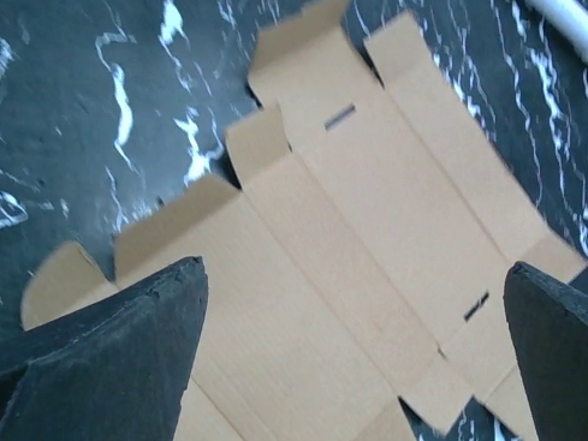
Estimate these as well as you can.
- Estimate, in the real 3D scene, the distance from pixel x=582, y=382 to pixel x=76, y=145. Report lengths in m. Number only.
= 0.295
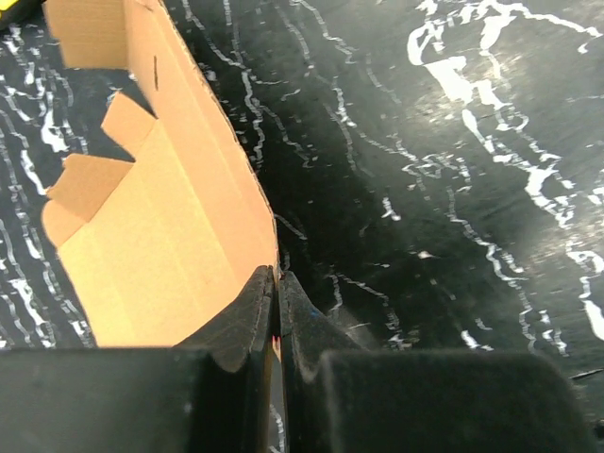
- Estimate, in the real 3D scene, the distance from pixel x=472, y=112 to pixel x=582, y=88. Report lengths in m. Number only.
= 0.051
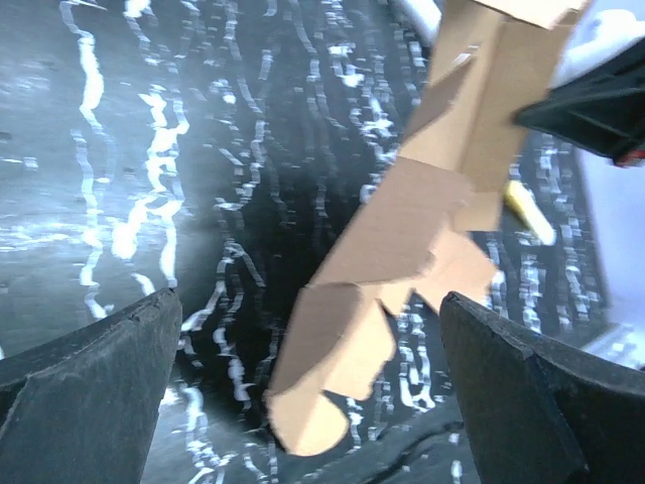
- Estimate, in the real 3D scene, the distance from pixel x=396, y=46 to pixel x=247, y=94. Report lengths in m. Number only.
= 0.205
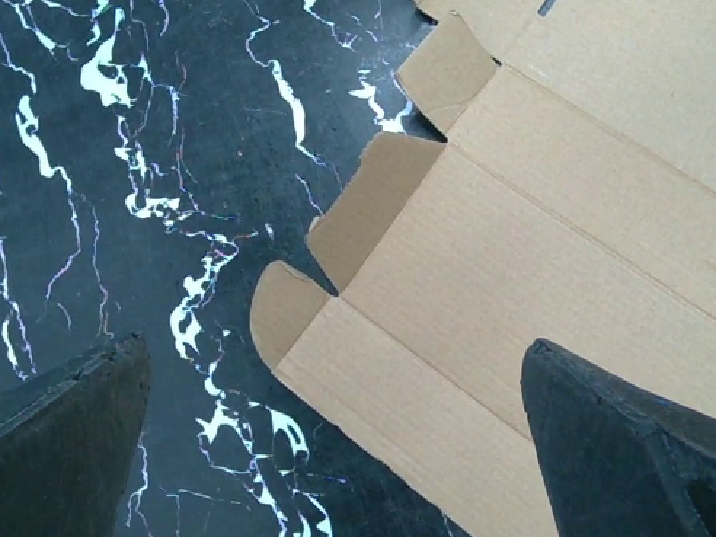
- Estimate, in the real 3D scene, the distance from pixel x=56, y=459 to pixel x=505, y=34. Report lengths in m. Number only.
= 0.282
